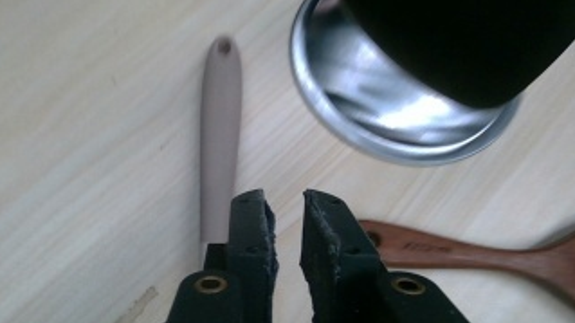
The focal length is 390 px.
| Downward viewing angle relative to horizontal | 69° |
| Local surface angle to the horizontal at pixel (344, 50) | 4° |
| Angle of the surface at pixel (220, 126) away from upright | 80° |
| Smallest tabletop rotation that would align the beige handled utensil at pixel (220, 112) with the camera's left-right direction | 88° |
